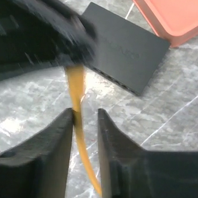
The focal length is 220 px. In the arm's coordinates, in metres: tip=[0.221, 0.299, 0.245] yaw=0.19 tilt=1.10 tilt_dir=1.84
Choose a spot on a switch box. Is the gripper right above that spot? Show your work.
Switch box: at (125, 60)
Spot straight below the gripper: (84, 114)
Offset right in the image ≈ 0.025 m
Offset up in the image ≈ 0.107 m
Image right, in the arm's axes = (cos(yaw), sin(yaw)) = (cos(0.19), sin(0.19)) = (0.982, 0.189)
Image up, in the arm's axes = (-sin(yaw), cos(yaw)) = (-0.189, 0.982)
Move = offset right × image right + offset up × image up = 0.025 × (0.982, 0.189) + 0.107 × (-0.189, 0.982) = (0.004, 0.110) m
New position = tip + move = (0.221, 0.299) + (0.004, 0.110) = (0.225, 0.409) m
Length of the move = √(0.004² + 0.110²) = 0.110 m
Lined up (within 0.02 m)? 0.110 ≥ 0.02, so no
